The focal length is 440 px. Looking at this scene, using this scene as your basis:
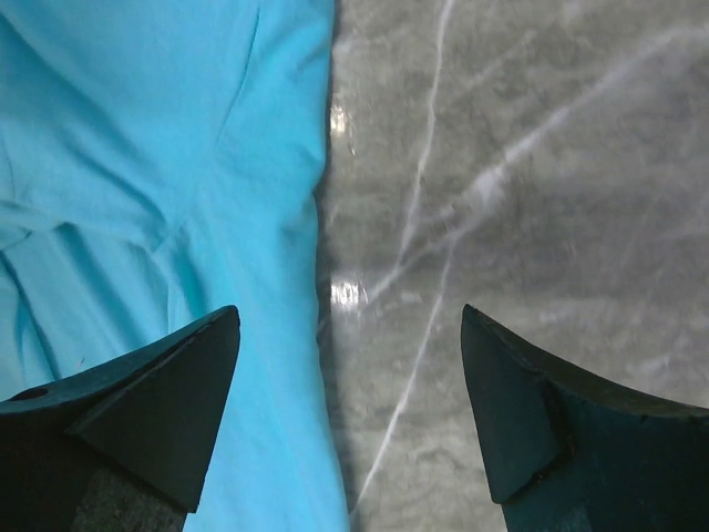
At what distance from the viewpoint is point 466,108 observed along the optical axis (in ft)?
0.54

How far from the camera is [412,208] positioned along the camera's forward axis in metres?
0.18

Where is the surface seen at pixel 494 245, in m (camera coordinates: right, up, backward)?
(0.054, 0.007, -0.178)

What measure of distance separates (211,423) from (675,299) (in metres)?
0.18

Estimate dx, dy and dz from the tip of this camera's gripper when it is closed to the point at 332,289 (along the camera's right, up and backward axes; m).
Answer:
(-0.008, 0.007, -0.046)

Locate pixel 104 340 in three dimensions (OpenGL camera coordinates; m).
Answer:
(-0.132, -0.039, -0.220)

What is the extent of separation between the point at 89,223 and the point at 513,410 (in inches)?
7.24

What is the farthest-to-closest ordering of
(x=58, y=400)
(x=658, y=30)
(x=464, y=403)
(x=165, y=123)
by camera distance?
(x=464, y=403) → (x=165, y=123) → (x=658, y=30) → (x=58, y=400)

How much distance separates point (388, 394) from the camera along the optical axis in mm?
207

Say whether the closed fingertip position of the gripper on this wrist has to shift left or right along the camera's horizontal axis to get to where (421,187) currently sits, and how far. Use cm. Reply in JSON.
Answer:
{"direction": "right", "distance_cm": 2.9}

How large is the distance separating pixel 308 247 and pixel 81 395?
0.11 meters

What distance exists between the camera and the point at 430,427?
20.9cm

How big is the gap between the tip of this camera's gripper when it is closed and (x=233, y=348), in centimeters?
3.9

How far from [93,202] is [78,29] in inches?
2.65

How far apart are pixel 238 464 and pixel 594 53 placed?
0.24 m

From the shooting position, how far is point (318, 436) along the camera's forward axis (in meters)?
0.21

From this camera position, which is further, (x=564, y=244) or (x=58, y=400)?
(x=564, y=244)

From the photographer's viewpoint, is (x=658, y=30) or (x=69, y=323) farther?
(x=69, y=323)

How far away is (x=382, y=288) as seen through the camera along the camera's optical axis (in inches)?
7.53

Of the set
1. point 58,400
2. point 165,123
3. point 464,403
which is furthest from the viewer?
point 464,403

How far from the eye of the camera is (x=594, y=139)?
0.526 ft

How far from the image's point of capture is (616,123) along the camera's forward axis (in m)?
0.16

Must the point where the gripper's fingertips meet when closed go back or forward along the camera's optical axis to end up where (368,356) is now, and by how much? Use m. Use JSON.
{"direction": "forward", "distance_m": 0.053}

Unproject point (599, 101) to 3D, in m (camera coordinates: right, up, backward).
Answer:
(0.086, 0.059, -0.156)

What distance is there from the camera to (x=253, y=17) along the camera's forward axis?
0.16 metres

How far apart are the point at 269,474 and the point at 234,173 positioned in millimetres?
155

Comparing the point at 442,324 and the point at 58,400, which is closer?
the point at 58,400
